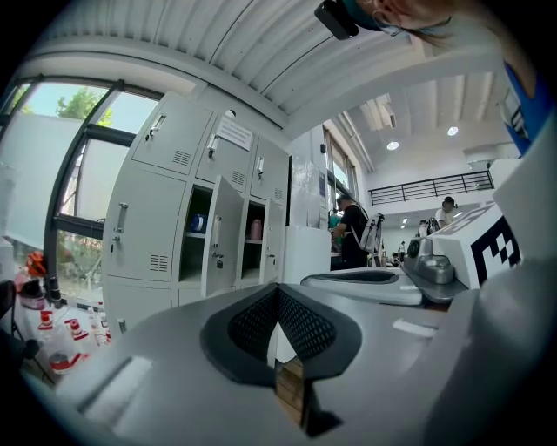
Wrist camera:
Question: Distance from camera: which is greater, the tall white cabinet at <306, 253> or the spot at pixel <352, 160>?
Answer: spot at pixel <352, 160>

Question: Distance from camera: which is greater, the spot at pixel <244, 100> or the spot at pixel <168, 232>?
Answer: spot at pixel <244, 100>

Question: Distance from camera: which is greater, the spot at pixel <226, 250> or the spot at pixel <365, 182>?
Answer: spot at pixel <365, 182>

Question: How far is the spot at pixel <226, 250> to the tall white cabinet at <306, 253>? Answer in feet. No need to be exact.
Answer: 2

